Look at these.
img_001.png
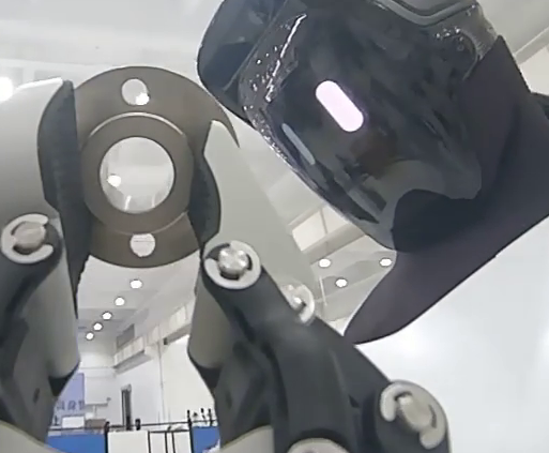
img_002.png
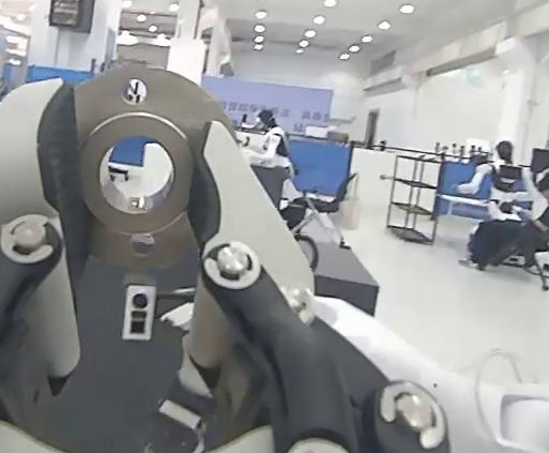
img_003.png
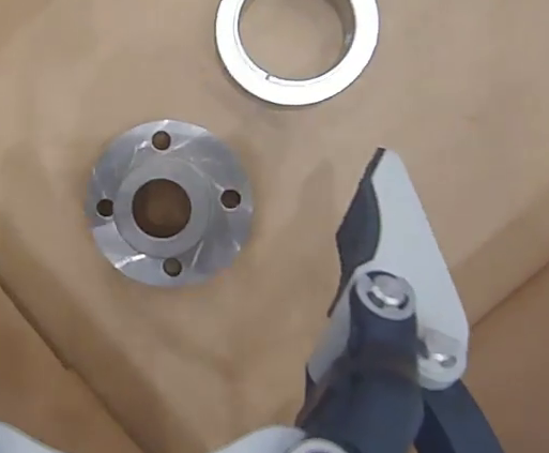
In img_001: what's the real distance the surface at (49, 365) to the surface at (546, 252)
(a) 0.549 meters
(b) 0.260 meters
b
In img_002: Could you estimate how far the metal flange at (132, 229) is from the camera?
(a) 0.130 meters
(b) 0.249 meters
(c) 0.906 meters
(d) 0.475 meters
a
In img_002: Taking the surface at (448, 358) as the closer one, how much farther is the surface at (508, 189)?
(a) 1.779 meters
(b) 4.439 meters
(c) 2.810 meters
c
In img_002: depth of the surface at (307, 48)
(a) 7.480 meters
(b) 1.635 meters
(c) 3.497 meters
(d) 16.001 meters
a
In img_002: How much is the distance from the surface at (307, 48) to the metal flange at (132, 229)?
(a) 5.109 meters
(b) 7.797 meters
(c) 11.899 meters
b
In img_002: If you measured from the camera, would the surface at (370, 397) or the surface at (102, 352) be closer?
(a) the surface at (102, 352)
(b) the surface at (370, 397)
b
